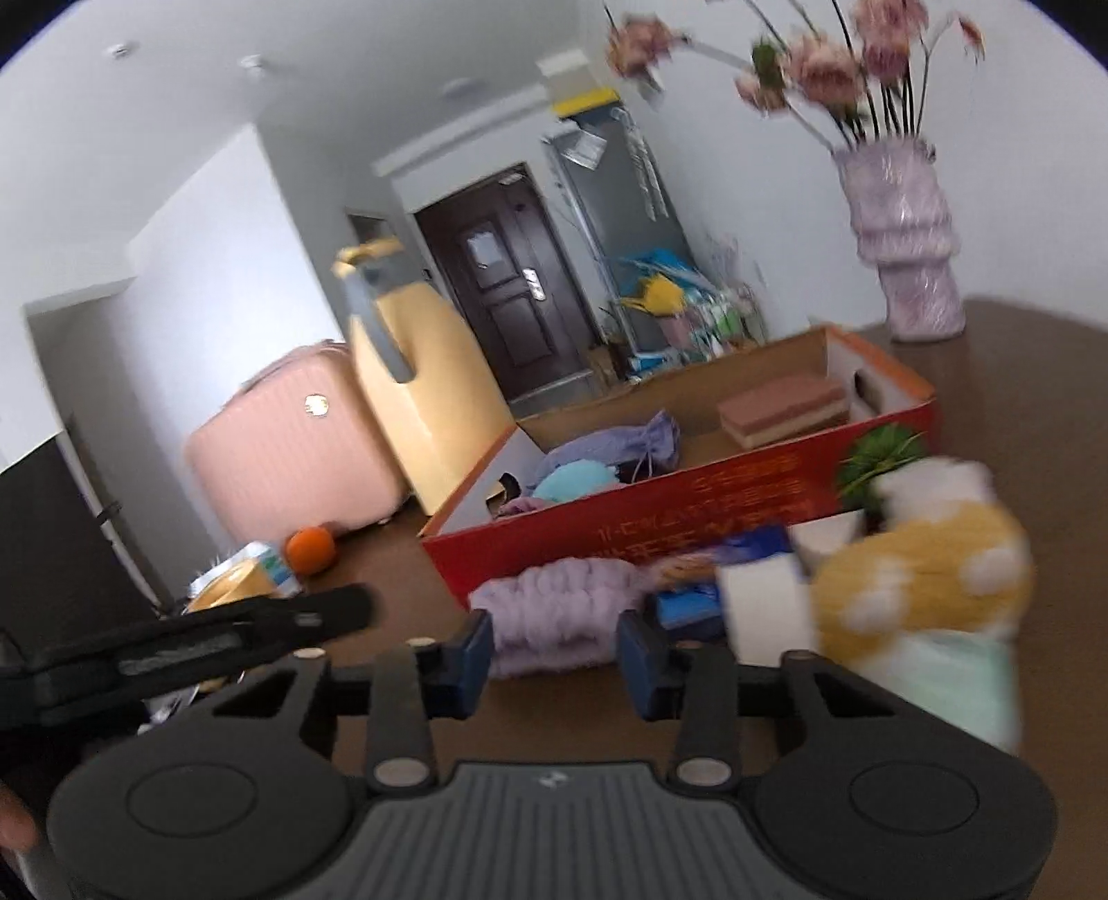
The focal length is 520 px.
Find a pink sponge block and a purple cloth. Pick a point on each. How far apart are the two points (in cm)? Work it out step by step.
Pink sponge block: at (787, 408), depth ≈ 37.9 cm
Purple cloth: at (555, 617), depth ≈ 25.5 cm
Offset in the image plane ≈ 22.7 cm
Depth offset = 37.9 − 25.5 = 12.4 cm
Total distance = √(offset in the image plane² + depth offset²) = √(22.7² + 12.4²) = 25.9 cm
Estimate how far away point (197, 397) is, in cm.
278.6
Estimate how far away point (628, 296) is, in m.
2.836
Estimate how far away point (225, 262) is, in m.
2.410
